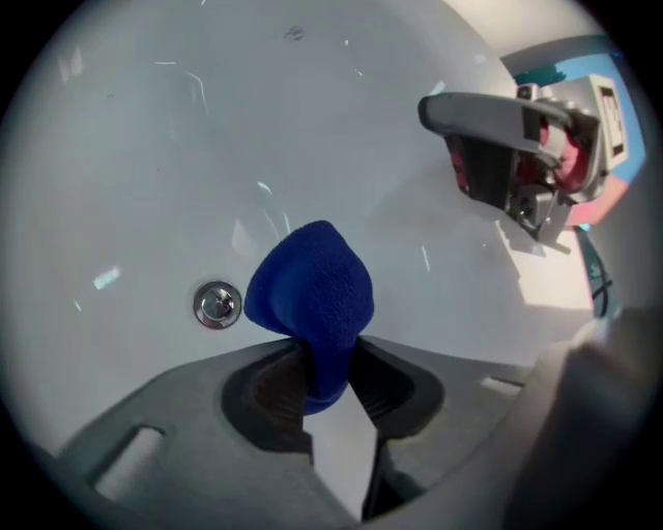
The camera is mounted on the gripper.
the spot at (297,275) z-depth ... 8 cm.
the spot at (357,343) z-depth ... 8 cm.
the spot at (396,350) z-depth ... 7 cm.
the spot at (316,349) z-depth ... 8 cm.
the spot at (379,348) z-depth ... 7 cm.
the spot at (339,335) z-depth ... 8 cm.
